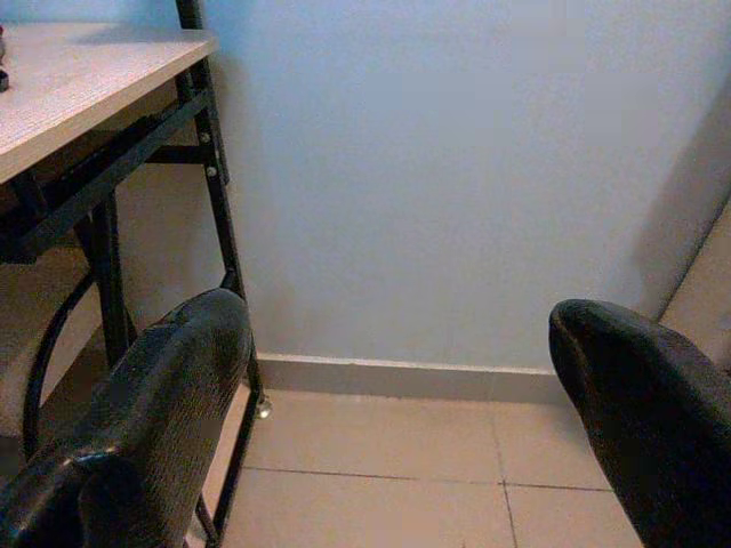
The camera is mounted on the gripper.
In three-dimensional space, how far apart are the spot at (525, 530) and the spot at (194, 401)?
Roughly 91.0 centimetres
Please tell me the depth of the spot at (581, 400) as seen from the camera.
Roughly 8.9 centimetres
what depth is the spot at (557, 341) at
Roughly 9.6 centimetres
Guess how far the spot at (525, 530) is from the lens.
Roughly 80.8 centimetres
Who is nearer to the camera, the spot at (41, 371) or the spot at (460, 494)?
The spot at (41, 371)
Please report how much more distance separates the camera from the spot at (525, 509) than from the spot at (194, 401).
Roughly 76.4 centimetres
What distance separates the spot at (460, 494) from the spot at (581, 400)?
Roughly 87.5 centimetres
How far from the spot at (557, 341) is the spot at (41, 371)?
Roughly 61.1 centimetres
